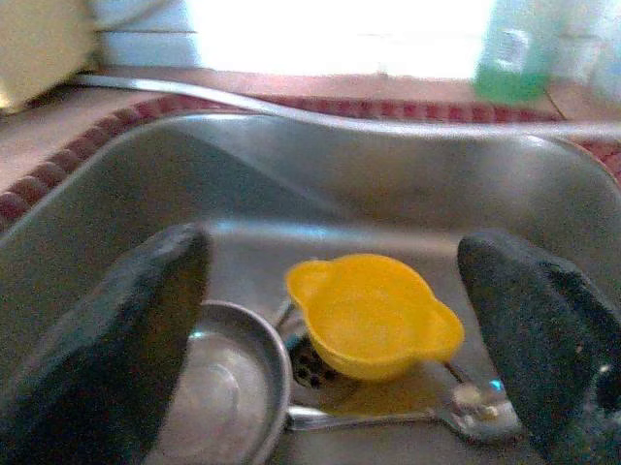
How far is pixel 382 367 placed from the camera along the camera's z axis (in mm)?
266

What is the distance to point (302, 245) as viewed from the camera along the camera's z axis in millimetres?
402

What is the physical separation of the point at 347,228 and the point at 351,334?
0.14m

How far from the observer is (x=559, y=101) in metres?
0.32

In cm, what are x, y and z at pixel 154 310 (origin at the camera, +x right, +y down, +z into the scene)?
(-2.6, 1.4, 6.6)

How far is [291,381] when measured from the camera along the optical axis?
0.917 ft

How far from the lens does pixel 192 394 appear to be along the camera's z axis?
0.30 metres

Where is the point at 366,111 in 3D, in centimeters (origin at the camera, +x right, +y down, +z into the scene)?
(4.8, -9.9, 33.5)

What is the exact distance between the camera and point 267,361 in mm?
303

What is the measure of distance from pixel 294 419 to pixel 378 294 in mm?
112

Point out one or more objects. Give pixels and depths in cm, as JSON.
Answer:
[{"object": "yellow bowl", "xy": [375, 315], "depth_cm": 29.7}]

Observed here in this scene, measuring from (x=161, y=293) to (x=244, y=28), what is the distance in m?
0.38

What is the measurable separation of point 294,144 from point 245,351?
0.18 meters

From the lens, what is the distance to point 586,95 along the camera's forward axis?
0.33m

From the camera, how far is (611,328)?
2.34 inches

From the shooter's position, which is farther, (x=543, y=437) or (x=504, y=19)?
(x=504, y=19)

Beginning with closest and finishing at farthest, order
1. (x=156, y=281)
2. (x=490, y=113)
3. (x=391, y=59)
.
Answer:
(x=156, y=281)
(x=490, y=113)
(x=391, y=59)

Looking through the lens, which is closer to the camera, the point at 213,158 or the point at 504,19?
the point at 504,19
